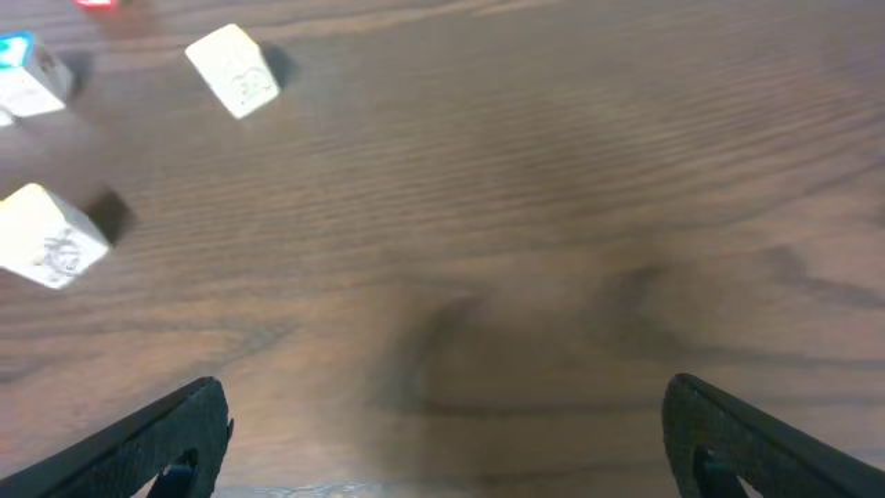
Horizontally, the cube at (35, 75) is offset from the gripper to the left.
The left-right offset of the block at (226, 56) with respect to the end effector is 11.0 cm to the left.
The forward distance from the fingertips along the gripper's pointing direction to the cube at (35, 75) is 19.1 cm.
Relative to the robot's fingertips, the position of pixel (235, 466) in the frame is lower.
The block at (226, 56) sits 22.9 cm from the camera.
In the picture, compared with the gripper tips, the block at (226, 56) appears higher.
